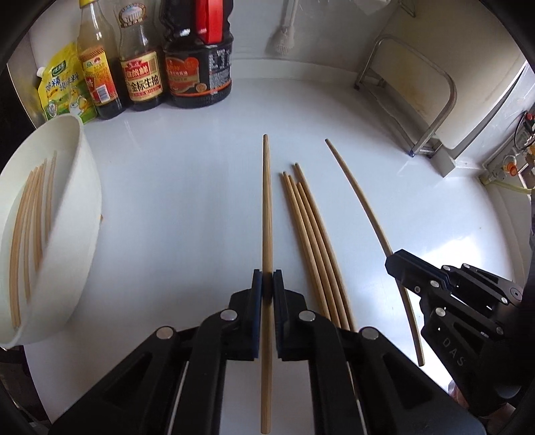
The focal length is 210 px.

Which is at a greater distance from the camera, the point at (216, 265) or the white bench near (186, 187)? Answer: The white bench near (186, 187).
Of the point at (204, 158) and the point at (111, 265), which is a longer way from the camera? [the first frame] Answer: The point at (204, 158).
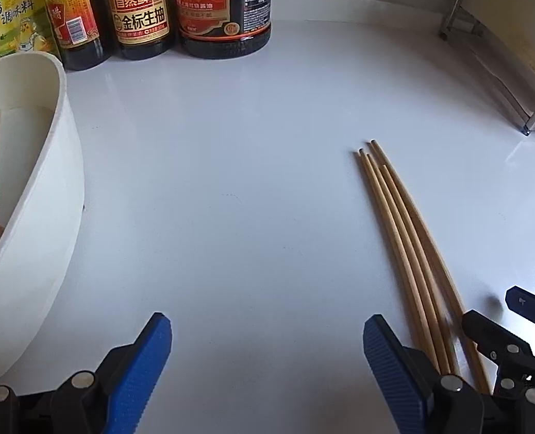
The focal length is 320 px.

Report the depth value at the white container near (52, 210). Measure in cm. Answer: 13.4 cm.
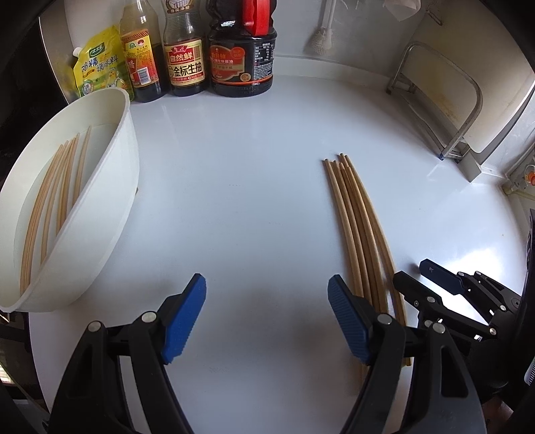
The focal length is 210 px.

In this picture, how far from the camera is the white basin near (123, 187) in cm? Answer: 14.1 cm.
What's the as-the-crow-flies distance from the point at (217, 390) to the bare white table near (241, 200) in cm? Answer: 16.6 cm.
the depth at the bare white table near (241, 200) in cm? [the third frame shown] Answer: 18.8 cm.
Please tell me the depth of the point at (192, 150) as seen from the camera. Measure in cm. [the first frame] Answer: 22.1 cm.
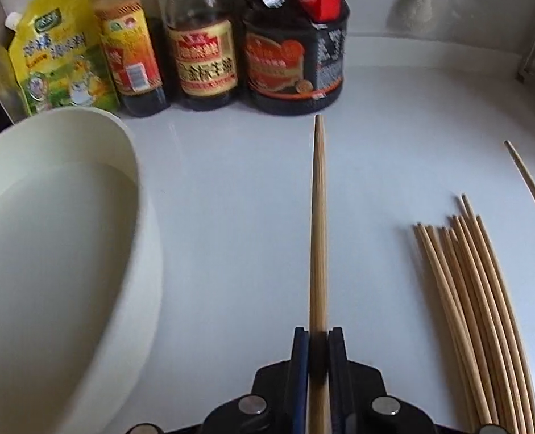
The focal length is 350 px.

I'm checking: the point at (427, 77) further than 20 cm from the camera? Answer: Yes.
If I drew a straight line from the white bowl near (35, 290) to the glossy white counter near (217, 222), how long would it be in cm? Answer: 15.9 cm.
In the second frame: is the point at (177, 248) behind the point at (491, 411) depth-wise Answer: Yes.
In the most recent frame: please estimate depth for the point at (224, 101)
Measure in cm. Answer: 34.9 cm.
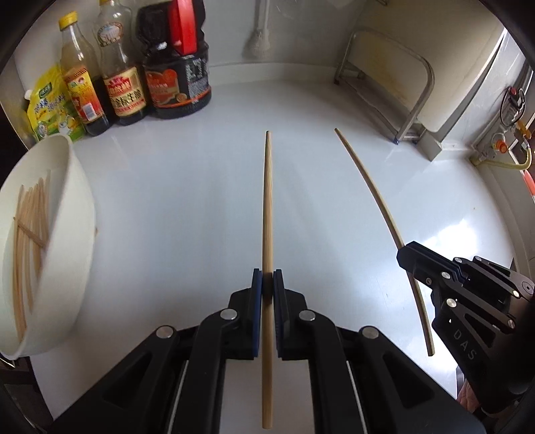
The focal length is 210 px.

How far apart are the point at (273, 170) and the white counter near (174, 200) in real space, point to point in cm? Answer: 11.5 cm.
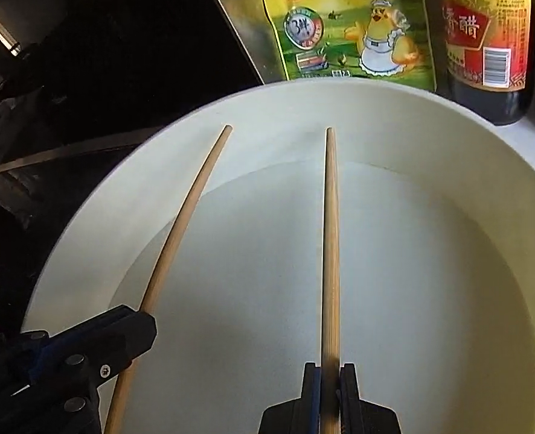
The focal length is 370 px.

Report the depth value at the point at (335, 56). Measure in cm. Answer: 27.2 cm.
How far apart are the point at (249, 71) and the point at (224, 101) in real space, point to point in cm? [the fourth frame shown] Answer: 4.4 cm.
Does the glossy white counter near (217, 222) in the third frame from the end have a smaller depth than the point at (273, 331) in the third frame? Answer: No.
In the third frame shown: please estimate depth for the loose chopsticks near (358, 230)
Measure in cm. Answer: 17.8 cm.
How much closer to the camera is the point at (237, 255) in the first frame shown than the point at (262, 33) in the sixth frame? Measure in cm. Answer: 10.1 cm.
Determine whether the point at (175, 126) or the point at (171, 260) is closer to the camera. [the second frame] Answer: The point at (171, 260).
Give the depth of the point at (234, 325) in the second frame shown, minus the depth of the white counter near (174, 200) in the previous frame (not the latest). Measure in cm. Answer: -3.4 cm.
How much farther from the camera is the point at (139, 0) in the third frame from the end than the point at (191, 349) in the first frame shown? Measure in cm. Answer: 19.1 cm.
